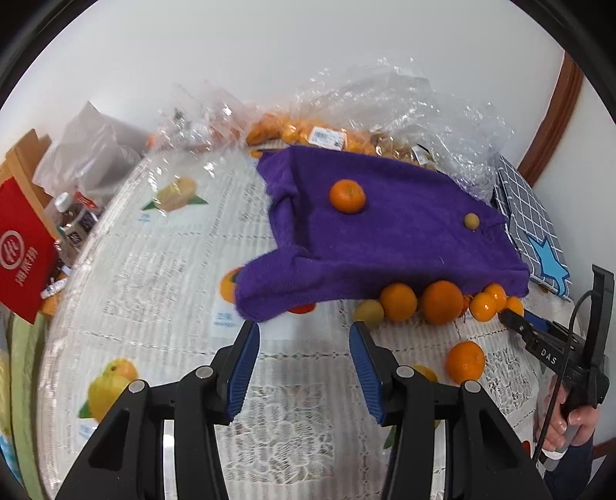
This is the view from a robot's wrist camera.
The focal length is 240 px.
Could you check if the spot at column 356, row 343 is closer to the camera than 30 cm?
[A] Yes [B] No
[A]
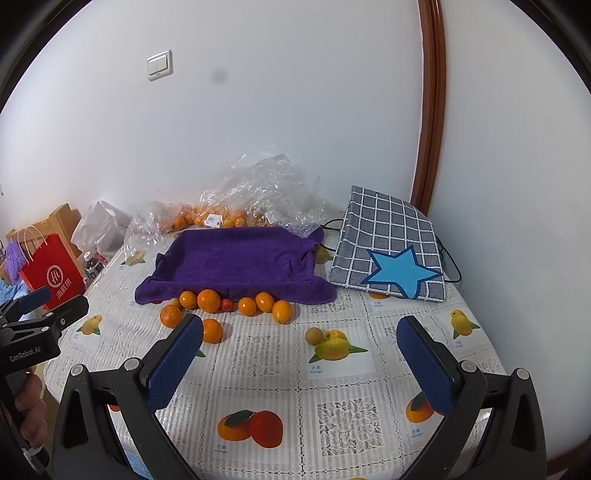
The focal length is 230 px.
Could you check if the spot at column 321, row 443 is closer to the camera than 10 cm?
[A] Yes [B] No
[B]
